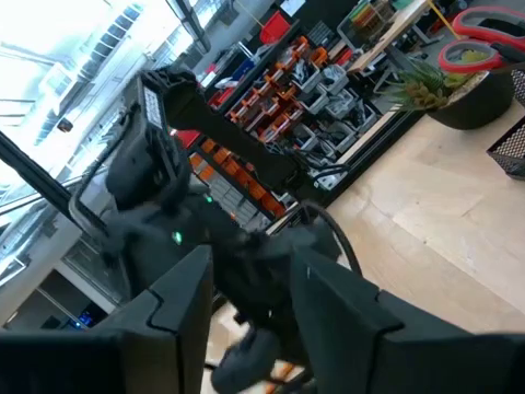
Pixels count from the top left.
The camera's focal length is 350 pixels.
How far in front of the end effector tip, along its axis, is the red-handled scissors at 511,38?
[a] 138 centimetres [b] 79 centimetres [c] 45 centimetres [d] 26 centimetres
d
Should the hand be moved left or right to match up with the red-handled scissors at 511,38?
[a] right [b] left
a
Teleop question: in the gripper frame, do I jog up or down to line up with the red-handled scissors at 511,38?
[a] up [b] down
a
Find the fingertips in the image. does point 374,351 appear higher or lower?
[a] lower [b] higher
a
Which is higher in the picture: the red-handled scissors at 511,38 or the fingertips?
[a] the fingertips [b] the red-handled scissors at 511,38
b
